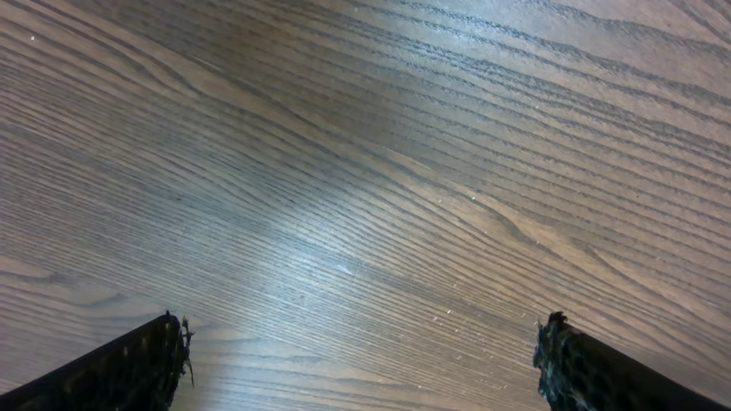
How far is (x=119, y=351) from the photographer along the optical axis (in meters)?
0.073

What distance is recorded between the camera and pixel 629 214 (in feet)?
0.728

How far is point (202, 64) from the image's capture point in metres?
0.177

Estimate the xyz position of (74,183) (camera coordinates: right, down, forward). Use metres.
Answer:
(-0.162, -0.013, 0.204)

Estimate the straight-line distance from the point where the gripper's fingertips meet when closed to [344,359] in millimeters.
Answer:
197

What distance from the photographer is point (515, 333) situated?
267 mm

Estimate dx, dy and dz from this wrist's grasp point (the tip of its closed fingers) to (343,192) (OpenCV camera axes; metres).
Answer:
(-0.012, -0.042, 0.116)

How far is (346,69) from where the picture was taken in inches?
7.09

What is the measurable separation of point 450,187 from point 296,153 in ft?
0.288

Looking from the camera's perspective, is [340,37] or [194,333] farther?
[194,333]

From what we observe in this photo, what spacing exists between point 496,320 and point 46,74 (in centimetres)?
29.7

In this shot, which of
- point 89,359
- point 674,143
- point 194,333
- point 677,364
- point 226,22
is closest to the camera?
point 89,359

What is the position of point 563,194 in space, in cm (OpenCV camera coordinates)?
(11.5, -0.7, 21.5)

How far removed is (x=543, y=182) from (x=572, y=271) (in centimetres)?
7.3

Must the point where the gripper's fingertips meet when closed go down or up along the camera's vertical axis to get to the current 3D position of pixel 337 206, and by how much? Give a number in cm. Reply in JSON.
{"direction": "up", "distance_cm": 3.4}

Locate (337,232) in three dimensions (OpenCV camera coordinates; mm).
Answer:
(-17, 16, 223)

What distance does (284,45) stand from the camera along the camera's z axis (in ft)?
0.571

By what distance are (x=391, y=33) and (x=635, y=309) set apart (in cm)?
25.1

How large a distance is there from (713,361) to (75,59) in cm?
46.3

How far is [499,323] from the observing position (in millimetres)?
261

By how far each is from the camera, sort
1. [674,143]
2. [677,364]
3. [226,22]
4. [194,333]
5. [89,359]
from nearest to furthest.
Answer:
[89,359] → [226,22] → [674,143] → [194,333] → [677,364]

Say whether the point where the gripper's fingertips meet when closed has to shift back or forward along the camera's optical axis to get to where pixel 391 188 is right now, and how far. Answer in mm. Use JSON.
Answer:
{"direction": "forward", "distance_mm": 115}

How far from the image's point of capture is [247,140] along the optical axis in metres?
0.195

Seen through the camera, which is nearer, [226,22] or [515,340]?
[226,22]

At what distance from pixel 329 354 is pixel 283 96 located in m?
0.186

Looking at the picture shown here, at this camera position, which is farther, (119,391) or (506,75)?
(506,75)

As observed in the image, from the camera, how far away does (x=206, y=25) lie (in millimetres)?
169
